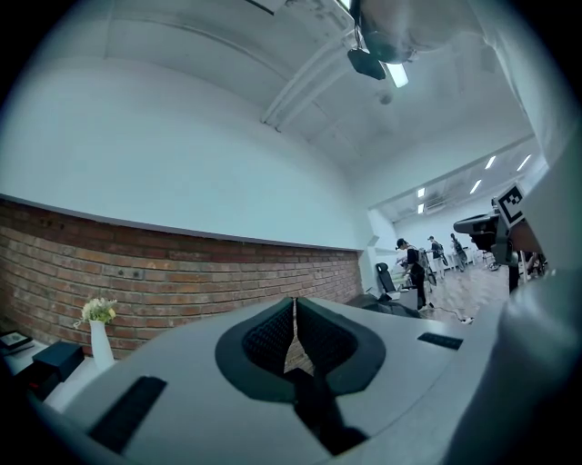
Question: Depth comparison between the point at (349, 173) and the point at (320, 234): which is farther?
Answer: point at (349, 173)

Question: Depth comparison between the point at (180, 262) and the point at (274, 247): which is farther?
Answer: point at (274, 247)

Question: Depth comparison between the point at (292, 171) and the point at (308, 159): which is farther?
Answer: point at (308, 159)

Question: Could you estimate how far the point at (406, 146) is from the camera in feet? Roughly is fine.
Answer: 6

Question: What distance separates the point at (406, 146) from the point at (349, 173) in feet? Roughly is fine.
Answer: 4

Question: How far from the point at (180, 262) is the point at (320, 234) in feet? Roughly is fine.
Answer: 4

